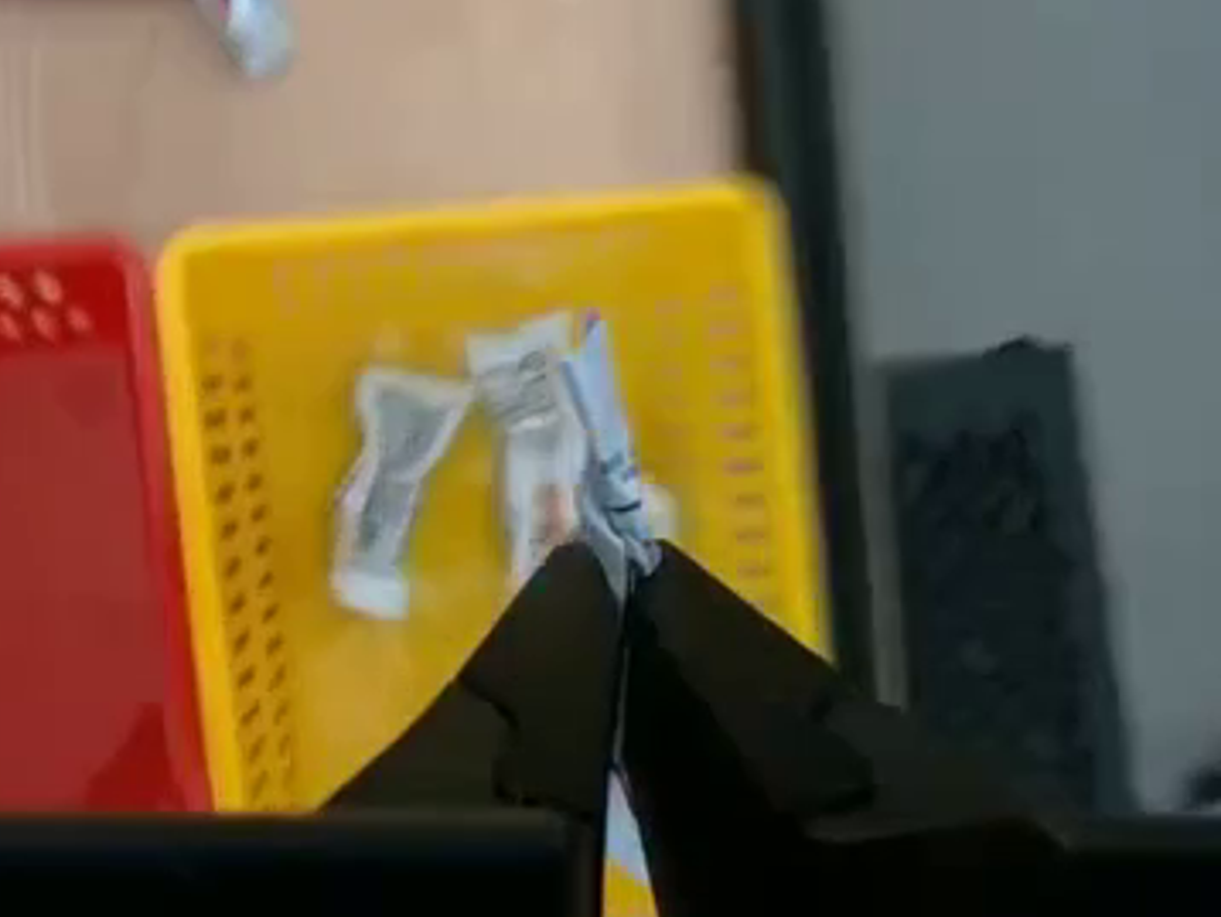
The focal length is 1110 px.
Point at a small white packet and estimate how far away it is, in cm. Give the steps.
Pixel: (410, 407)
Edges: (368, 615), (415, 378)
Apparent size = √((415 − 368)² + (615 − 378)²) = 242 px
Real size ≈ 5.4 cm
Distance from the camera = focal length × real size / apparent size = 1110 × 5.4 / 242 = 24.8 cm
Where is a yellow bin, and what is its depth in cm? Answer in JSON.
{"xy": [298, 301], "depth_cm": 23.3}
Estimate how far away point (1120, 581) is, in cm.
118.0
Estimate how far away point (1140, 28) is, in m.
1.201
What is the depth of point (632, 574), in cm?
9.5
